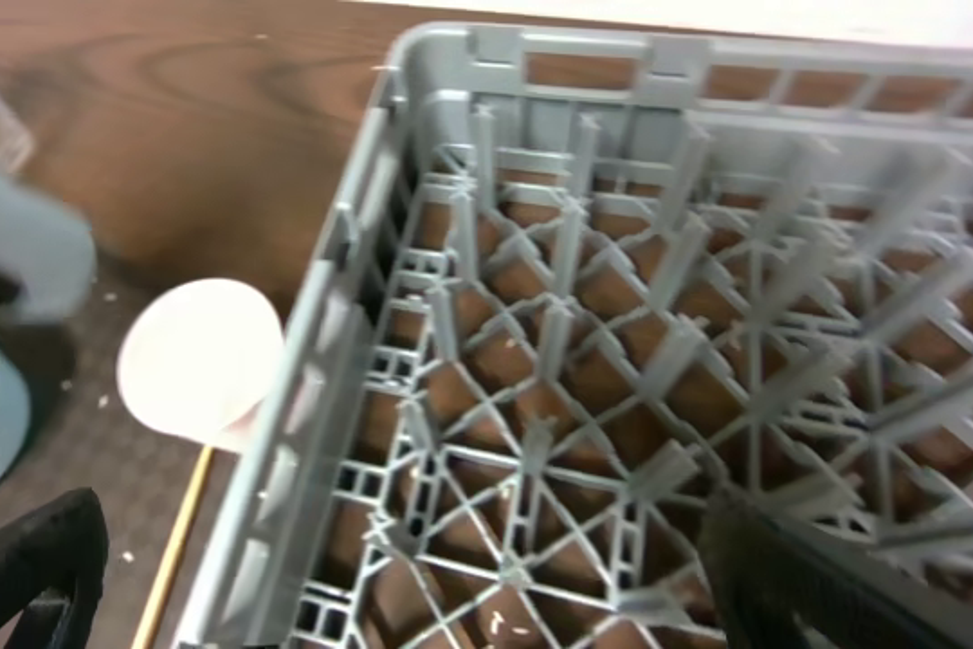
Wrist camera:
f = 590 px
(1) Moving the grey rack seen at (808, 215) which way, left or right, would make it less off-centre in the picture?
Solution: left
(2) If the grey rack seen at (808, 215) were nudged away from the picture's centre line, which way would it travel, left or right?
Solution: right
